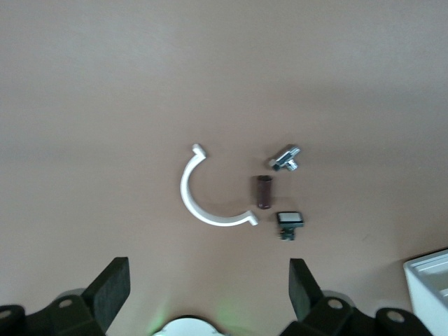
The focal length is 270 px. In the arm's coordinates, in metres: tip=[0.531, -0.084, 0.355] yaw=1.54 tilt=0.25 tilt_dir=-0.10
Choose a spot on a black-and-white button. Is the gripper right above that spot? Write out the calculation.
Black-and-white button: pixel (289, 222)
Going straight down, the gripper lands at: (223, 140)
Gap right in the image ~ 0.125 m
Gap up in the image ~ -0.162 m
Image right, in the arm's axes = (cos(yaw), sin(yaw)) = (cos(1.54), sin(1.54)) = (0.031, 1.000)
Image up, in the arm's axes = (-sin(yaw), cos(yaw)) = (-1.000, 0.031)
Move = gap right * image right + gap up * image up = 0.125 * (0.031, 1.000) + (-0.162) * (-1.000, 0.031) = (0.166, 0.120) m
Goal = tip + move = (0.531, -0.084) + (0.166, 0.120) = (0.697, 0.036) m
Length of the move = sqrt(0.166**2 + 0.120**2) = 0.205 m
Lined up (within 0.02 m)? 0.205 >= 0.02, so no
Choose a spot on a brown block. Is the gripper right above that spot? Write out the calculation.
Brown block: pixel (263, 191)
Going straight down, the gripper lands at: (223, 140)
Gap right in the image ~ 0.074 m
Gap up in the image ~ -0.096 m
Image right, in the arm's axes = (cos(yaw), sin(yaw)) = (cos(1.54), sin(1.54)) = (0.031, 1.000)
Image up, in the arm's axes = (-sin(yaw), cos(yaw)) = (-1.000, 0.031)
Move = gap right * image right + gap up * image up = 0.074 * (0.031, 1.000) + (-0.096) * (-1.000, 0.031) = (0.098, 0.071) m
Goal = tip + move = (0.531, -0.084) + (0.098, 0.071) = (0.629, -0.013) m
Length of the move = sqrt(0.098**2 + 0.071**2) = 0.121 m
Lined up (within 0.02 m)? 0.121 >= 0.02, so no
